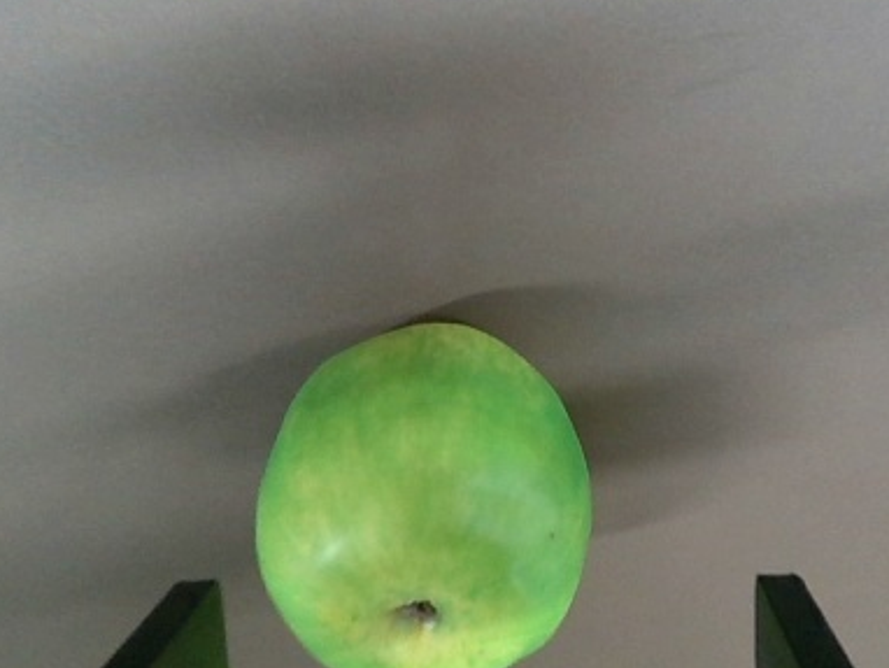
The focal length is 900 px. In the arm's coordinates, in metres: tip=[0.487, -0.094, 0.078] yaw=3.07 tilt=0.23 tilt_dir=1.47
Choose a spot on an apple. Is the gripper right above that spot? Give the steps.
Apple: at (422, 508)
Spot straight below the gripper: (497, 510)
Gap right in the image ≈ -0.015 m
Gap up in the image ≈ 0.002 m
Image right, in the arm's axes = (cos(yaw), sin(yaw)) = (cos(3.07), sin(3.07)) = (-0.997, 0.072)
Image up, in the arm's axes = (-sin(yaw), cos(yaw)) = (-0.072, -0.997)
Move = gap right · image right + gap up · image up = -0.015 · (-0.997, 0.072) + 0.002 · (-0.072, -0.997) = (0.015, -0.003) m
New position = tip + move = (0.487, -0.094) + (0.015, -0.003) = (0.502, -0.097) m
Length of the move = √(0.015² + (-0.003)²) = 0.015 m
Lined up (within 0.02 m)? 0.015 < 0.02, so yes
